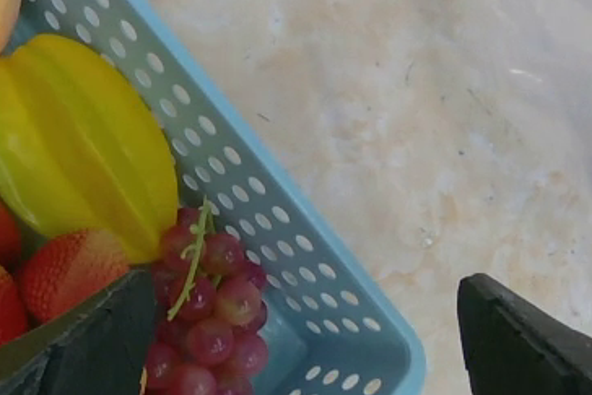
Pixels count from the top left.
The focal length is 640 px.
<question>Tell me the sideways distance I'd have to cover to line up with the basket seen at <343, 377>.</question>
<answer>Right: 0.6 inches</answer>
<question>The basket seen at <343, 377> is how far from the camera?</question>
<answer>10.9 inches</answer>
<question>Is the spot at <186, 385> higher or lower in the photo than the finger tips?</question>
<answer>Lower</answer>
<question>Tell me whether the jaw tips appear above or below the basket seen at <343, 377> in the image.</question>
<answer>Above</answer>
